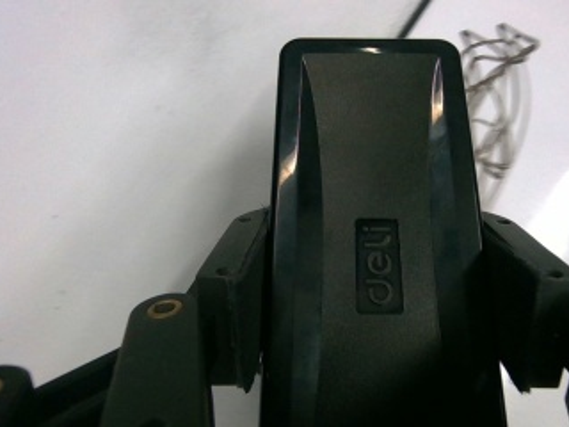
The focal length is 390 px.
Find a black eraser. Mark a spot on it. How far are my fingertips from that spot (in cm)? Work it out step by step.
Where the fingertips would meet: pixel (369, 239), depth ≈ 11.4 cm
Black eraser: pixel (372, 233), depth ≈ 7.7 cm
Forward = object depth - fingertip depth = 7.7 - 11.4 = -3.7 cm
Right of the fingertips ≈ -0.2 cm
Down from the fingertips ≈ -0.3 cm
Straight-line distance = √(forward² + right² + down²) = √((-3.7)² + (-0.2)² + (-0.3)²) = 3.7 cm
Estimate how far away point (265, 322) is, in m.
0.075
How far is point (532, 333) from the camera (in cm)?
6.5
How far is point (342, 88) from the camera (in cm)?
8.8
